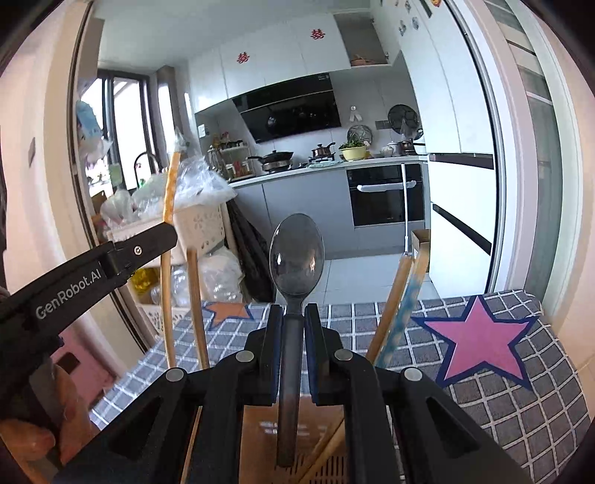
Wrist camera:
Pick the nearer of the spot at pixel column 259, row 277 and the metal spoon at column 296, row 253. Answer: the metal spoon at column 296, row 253
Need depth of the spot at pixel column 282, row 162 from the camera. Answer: 190.6 centimetres
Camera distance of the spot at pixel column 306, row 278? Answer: 13.1 centimetres
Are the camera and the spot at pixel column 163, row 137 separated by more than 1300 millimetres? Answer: yes
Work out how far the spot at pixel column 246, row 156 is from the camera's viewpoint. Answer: 218.3 centimetres
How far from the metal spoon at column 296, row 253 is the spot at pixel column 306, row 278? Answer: 1.6 centimetres
